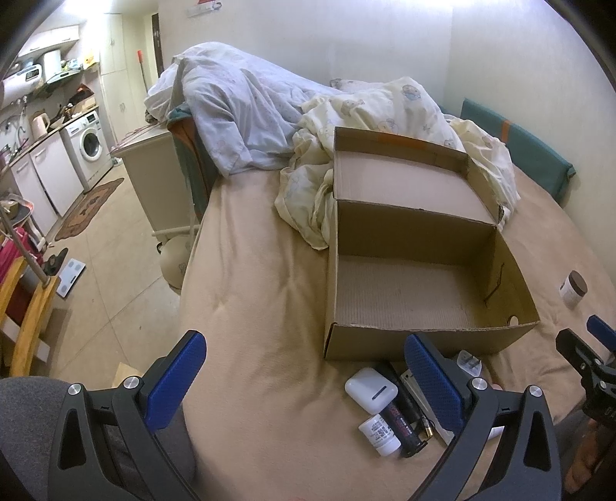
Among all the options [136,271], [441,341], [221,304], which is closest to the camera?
[441,341]

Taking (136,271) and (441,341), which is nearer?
(441,341)

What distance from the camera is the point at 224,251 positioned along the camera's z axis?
0.380 m

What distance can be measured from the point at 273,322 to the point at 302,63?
159.8 cm

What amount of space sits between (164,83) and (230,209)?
759 millimetres

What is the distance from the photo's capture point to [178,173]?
27.44 inches

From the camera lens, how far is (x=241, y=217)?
1.446 feet

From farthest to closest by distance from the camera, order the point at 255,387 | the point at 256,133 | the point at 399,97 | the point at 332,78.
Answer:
the point at 332,78, the point at 256,133, the point at 399,97, the point at 255,387

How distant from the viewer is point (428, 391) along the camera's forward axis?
77 mm

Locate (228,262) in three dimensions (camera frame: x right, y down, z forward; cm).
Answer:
(-12.3, 0.1, 36.4)

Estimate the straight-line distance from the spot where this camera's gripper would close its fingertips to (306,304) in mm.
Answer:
188

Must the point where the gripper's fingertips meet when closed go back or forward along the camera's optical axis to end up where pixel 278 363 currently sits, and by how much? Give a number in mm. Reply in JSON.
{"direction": "forward", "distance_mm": 130}

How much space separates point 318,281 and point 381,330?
0.161m

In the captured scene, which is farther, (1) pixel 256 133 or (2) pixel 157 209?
(2) pixel 157 209

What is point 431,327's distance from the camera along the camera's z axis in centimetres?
29.1

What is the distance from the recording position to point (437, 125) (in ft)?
1.388

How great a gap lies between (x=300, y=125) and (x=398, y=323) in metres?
0.541

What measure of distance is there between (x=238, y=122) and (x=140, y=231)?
107.9 centimetres

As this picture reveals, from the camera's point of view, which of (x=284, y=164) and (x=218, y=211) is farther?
(x=284, y=164)

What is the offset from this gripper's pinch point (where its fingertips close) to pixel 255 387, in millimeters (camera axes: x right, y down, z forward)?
(-57, 109, 109)

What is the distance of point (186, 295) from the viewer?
33.0 centimetres

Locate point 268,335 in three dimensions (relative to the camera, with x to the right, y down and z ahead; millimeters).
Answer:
(-46, 92, 286)

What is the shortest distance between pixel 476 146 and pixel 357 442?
703 millimetres

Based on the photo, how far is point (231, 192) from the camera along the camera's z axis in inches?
19.57

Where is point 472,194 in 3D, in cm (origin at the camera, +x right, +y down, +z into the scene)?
(30.8, -12.6, 34.6)

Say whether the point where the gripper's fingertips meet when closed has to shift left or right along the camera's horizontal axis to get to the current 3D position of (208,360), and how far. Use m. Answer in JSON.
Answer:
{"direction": "left", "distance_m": 0.120}

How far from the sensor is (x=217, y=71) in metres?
0.402
